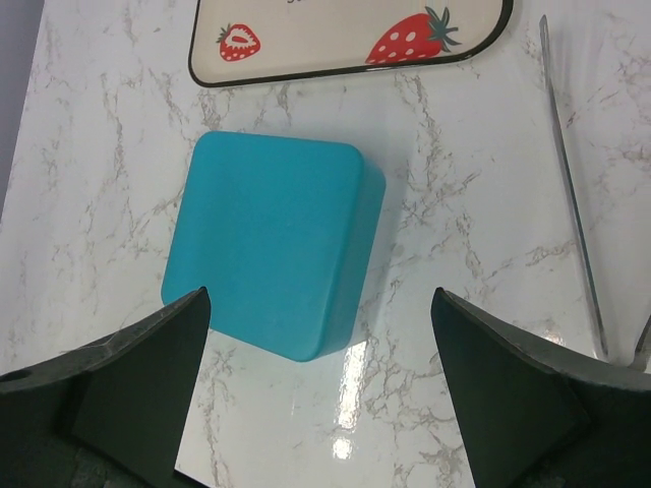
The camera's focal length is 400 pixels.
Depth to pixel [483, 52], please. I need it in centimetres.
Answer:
34.9 cm
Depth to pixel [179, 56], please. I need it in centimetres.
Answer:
51.2 cm
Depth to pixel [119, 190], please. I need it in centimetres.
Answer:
53.3 cm
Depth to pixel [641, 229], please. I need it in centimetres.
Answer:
28.8 cm
